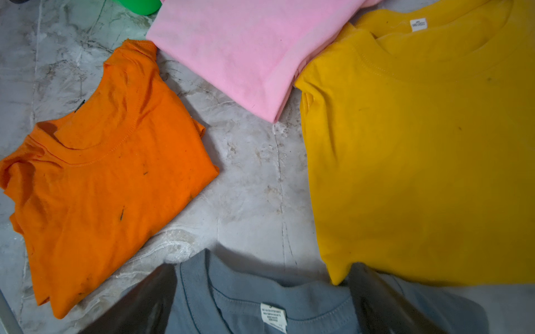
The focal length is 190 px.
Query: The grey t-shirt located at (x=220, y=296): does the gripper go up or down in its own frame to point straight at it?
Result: down
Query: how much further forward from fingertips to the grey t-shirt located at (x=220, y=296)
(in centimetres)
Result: about 4 centimetres
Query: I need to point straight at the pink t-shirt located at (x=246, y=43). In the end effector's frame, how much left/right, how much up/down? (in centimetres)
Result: 2 centimetres left and 11 centimetres up
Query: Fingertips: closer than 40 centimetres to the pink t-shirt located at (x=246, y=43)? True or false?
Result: true
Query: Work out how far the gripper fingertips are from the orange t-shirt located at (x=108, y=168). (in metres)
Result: about 0.24 metres
